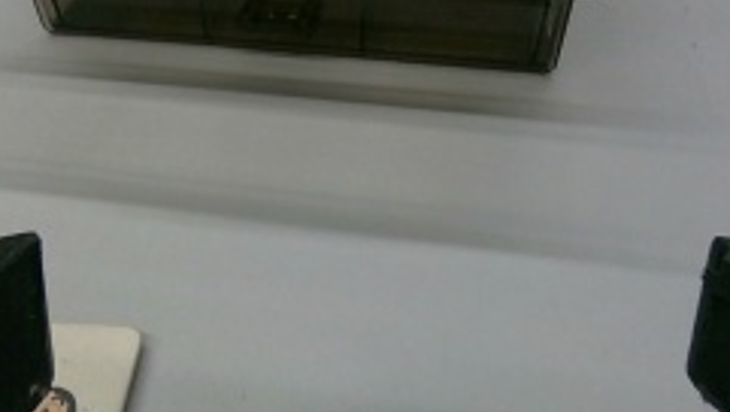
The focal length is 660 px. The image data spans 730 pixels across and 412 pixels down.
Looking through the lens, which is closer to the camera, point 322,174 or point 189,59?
point 322,174

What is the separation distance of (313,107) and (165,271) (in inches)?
3.73

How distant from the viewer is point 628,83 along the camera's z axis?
11.02 inches

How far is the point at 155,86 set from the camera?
27.6 cm

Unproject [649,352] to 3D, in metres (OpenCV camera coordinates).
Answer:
(0.080, 0.042, 0.193)

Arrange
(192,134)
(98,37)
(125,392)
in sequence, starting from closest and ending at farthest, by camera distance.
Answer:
(125,392) → (192,134) → (98,37)

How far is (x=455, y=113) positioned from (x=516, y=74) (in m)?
0.038

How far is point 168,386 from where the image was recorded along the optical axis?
0.180m

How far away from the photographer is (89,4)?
0.289 metres

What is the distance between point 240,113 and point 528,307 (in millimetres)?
135

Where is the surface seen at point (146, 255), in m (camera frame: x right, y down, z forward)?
(-0.072, 0.017, 0.212)

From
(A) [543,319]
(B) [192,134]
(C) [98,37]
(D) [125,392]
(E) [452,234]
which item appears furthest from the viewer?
(C) [98,37]

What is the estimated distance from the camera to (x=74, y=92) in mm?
272

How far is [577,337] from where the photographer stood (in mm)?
196

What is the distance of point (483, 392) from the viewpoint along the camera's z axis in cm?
18.3

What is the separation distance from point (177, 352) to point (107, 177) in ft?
0.273

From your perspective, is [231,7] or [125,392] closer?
[125,392]

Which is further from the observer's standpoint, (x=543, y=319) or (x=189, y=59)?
(x=189, y=59)

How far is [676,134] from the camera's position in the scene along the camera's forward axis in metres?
0.259

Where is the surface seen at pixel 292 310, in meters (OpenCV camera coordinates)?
(-0.022, 0.032, 0.199)

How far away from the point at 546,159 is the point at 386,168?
5.9 cm

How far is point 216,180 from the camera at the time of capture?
0.237 metres

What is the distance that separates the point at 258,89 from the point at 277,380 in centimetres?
13.5
